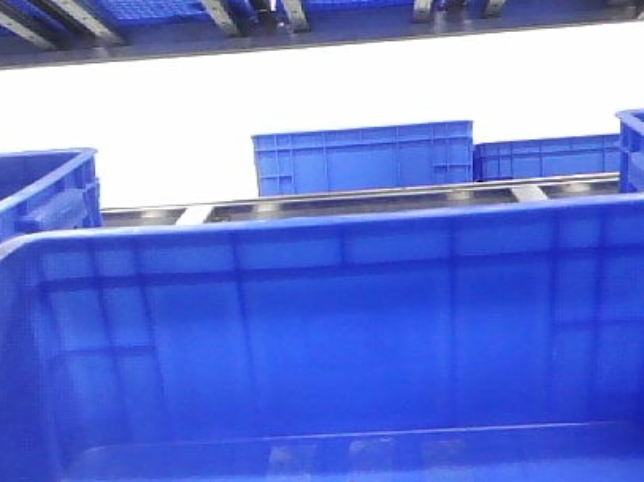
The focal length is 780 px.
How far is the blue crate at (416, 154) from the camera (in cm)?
150.9
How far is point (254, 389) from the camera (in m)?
0.543
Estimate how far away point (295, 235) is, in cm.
49.5
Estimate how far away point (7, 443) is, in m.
0.461
